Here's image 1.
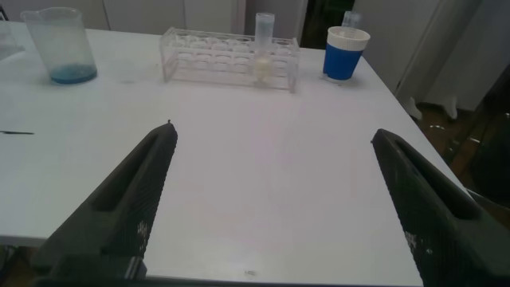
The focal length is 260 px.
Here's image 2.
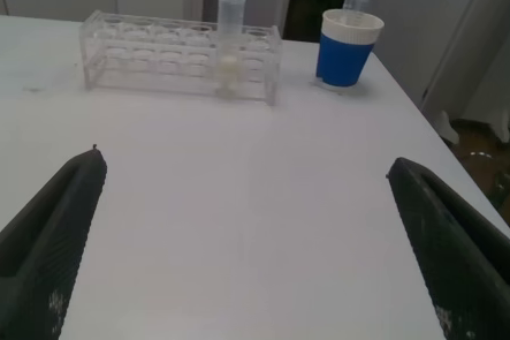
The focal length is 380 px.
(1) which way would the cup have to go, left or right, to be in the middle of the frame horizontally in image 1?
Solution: left
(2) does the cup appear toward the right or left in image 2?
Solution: right
